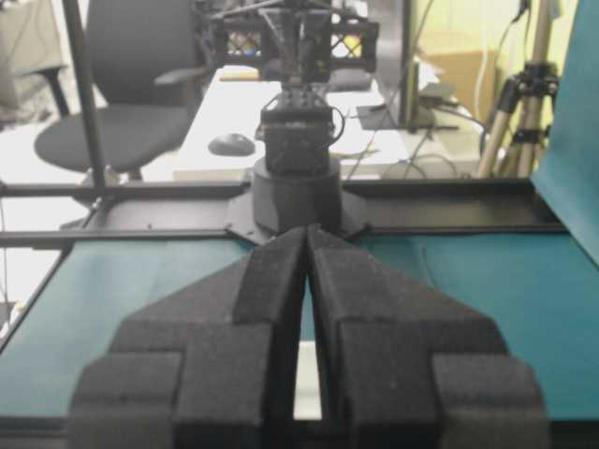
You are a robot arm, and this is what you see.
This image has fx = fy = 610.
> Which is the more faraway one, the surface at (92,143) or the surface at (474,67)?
I'd go with the surface at (474,67).
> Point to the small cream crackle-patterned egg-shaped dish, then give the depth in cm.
I don't see the small cream crackle-patterned egg-shaped dish anywhere in the frame.
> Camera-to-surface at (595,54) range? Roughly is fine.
76 centimeters from the camera.
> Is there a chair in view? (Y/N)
Y
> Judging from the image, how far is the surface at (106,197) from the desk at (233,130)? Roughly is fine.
Roughly 48 centimeters.
